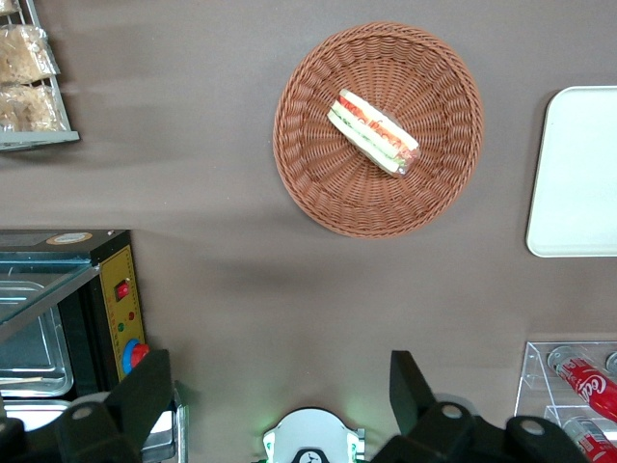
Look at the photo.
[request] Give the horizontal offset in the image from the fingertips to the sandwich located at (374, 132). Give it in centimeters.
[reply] 9.6 centimeters right.
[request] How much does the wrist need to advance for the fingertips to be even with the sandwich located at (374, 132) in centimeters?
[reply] 34.6 centimeters.
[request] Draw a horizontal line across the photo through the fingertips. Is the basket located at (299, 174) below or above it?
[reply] Above.
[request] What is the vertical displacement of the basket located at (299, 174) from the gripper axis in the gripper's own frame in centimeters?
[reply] 7.8 centimeters up.
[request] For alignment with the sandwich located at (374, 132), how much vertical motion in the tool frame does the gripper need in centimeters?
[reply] 13.1 centimeters up.
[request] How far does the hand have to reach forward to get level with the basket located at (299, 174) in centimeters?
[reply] 41.9 centimeters.
